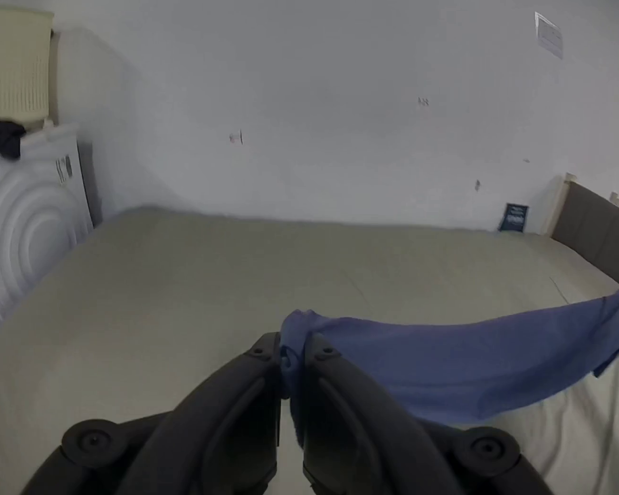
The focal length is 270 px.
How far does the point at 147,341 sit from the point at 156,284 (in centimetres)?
16.7

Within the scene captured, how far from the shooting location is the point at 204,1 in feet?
1.911

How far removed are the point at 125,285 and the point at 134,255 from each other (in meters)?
0.125

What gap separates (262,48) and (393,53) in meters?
0.436

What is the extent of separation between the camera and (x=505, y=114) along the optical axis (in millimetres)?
826

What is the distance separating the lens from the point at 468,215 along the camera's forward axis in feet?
3.426

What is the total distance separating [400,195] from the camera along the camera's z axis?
97.8 centimetres

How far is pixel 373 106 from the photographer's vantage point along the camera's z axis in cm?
80.9

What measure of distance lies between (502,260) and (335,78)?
0.845m

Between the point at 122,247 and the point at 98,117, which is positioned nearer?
the point at 122,247

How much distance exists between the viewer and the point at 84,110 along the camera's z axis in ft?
2.339

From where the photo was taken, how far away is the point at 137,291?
0.506 meters

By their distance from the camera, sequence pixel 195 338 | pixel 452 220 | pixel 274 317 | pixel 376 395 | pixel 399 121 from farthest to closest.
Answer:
1. pixel 452 220
2. pixel 399 121
3. pixel 274 317
4. pixel 195 338
5. pixel 376 395

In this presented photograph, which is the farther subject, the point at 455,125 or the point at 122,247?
the point at 455,125

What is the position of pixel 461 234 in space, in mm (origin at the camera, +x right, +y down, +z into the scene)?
(604, -40, 962)

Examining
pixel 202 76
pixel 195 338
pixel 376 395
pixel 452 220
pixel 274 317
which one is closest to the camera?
pixel 376 395

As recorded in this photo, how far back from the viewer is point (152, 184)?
0.896 metres

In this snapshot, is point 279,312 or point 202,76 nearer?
point 279,312

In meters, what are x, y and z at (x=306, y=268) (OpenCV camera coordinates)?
(-0.007, 0.052, 0.672)

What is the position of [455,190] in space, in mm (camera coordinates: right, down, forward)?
(600, -221, 984)

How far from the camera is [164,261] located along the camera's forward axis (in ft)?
2.004

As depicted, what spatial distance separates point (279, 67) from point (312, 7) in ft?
0.783

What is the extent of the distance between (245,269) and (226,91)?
58.8cm
